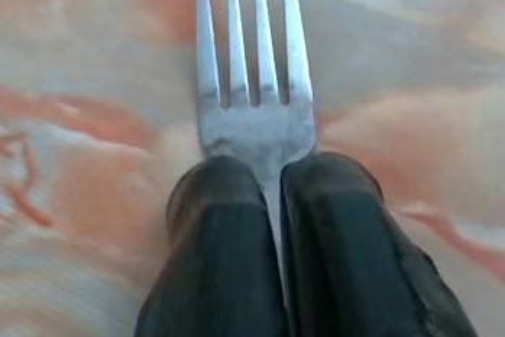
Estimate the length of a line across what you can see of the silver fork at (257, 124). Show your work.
Physical size: about 2.5 cm
Endpoints: (198, 126), (314, 123)
Size in pixels = sqrt((314 - 198)^2 + (126 - 123)^2) = 116 px
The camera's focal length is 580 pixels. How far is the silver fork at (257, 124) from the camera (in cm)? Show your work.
Distance = focal length * physical size / size in pixels = 580 * 2.5 / 116 = 12.5 cm
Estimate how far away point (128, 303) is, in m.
0.100
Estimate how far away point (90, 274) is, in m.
0.104
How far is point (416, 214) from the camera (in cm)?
10.7
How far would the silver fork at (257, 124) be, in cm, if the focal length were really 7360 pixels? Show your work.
Distance = focal length * physical size / size in pixels = 7360 * 2.5 / 116 = 158.6 cm
